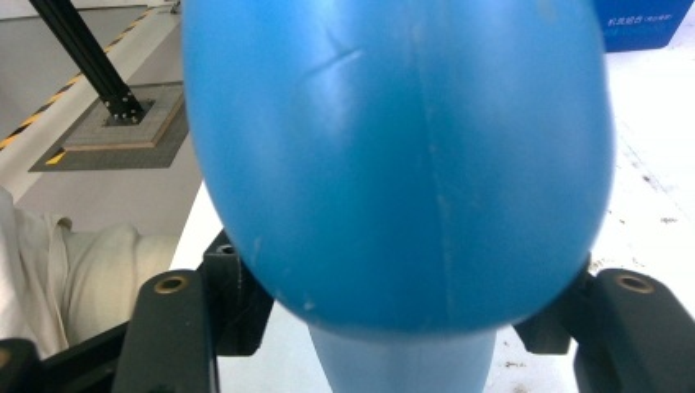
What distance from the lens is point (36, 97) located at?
5.941 ft

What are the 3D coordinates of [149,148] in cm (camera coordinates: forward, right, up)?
(142.4, -78.8, 19.2)

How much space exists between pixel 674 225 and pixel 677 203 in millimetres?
17

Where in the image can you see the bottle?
(394, 164)

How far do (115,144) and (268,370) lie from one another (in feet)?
5.20

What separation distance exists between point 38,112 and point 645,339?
230.4 cm

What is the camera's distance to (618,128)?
249 mm

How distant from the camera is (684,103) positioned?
25.8 cm

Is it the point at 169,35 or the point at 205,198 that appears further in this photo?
the point at 169,35

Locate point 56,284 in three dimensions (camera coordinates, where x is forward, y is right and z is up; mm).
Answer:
(337, -276, -84)

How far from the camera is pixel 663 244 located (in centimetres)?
18.7

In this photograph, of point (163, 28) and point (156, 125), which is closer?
point (156, 125)

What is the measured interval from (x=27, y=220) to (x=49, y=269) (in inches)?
3.21

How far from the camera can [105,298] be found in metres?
0.34

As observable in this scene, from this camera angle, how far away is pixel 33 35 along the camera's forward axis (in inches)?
96.61

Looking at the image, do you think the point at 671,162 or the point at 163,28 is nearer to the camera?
the point at 671,162

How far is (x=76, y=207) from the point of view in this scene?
48.69 inches

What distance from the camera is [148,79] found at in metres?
1.83
